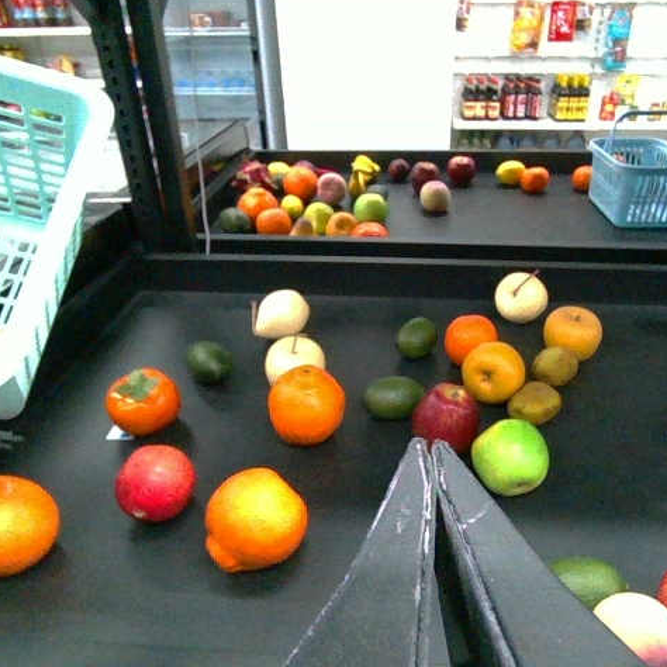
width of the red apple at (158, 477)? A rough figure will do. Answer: approx. 78 millimetres
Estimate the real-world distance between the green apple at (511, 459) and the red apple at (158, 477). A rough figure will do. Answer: approx. 372 millimetres
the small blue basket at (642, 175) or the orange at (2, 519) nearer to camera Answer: the orange
